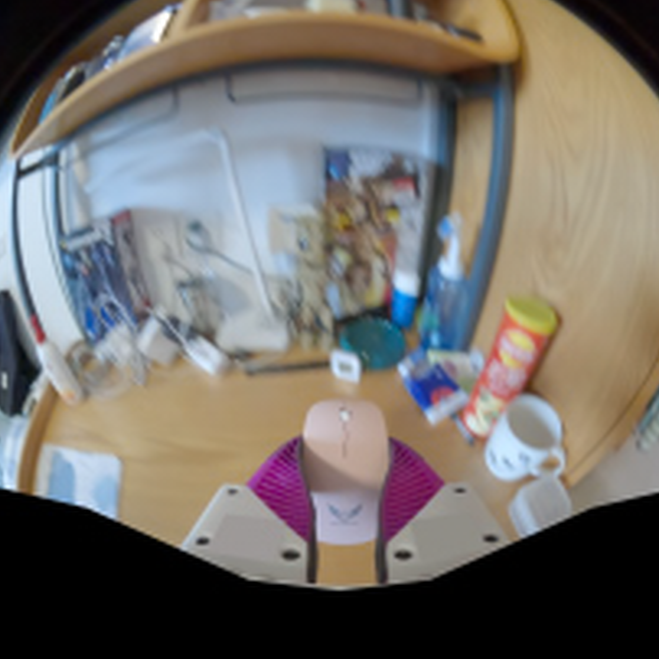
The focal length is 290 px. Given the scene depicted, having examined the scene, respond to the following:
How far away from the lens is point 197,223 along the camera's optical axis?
0.513 m

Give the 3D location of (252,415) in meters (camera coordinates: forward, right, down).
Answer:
(0.423, -0.121, 0.135)

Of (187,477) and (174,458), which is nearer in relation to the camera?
(187,477)

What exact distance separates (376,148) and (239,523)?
60.2cm

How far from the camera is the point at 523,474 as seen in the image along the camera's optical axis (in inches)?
11.28

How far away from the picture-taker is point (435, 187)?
1.628 feet

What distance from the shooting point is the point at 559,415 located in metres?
0.283

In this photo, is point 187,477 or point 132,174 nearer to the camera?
point 187,477

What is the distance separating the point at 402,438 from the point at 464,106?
60.4cm

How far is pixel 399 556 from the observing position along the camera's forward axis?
0.063 m

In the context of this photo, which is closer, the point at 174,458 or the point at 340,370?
the point at 174,458

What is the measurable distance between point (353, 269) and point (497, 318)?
285mm

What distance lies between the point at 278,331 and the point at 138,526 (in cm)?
45.2

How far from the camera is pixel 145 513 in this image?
260mm

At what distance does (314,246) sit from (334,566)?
0.440 m

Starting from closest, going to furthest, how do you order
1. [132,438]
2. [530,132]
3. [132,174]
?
1. [530,132]
2. [132,438]
3. [132,174]

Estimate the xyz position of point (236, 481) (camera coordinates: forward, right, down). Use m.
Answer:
(0.328, -0.126, 0.202)

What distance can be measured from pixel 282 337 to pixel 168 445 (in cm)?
29.9

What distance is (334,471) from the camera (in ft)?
0.421

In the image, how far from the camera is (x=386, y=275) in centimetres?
56.4

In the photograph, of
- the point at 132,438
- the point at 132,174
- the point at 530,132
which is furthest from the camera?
the point at 132,174

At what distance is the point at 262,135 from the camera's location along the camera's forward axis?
1.446 ft

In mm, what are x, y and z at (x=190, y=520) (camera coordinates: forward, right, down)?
(269, -181, 243)
